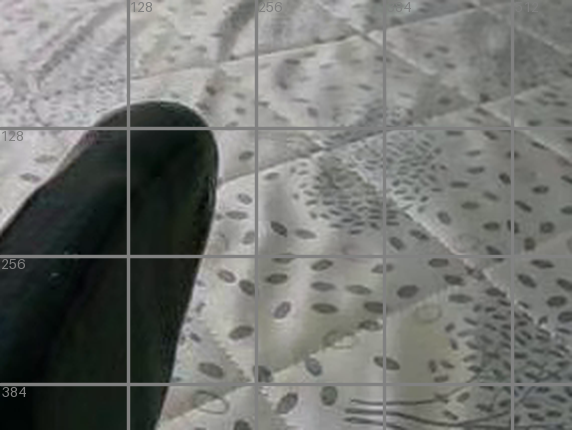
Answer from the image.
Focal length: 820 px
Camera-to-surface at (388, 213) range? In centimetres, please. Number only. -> 34.4
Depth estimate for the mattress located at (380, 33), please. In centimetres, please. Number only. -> 48.6
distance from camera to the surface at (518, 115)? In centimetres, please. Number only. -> 41.7
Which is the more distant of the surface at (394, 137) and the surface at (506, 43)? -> surface at (506, 43)
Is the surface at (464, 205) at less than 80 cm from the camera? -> yes
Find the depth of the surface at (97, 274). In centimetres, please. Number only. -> 7.2
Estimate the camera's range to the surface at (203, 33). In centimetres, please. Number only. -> 47.2
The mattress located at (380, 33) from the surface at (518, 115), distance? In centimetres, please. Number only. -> 11.2
